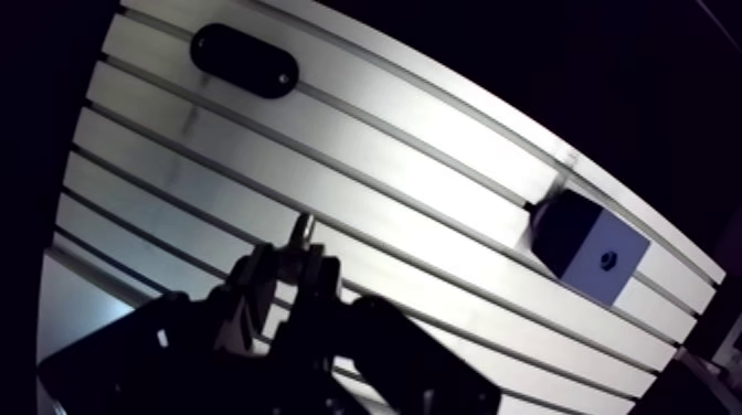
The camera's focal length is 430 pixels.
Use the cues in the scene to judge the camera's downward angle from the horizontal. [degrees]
74
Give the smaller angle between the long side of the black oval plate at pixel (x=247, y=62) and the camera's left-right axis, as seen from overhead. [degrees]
28
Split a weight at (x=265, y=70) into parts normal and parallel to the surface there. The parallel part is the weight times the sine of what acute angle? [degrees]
3
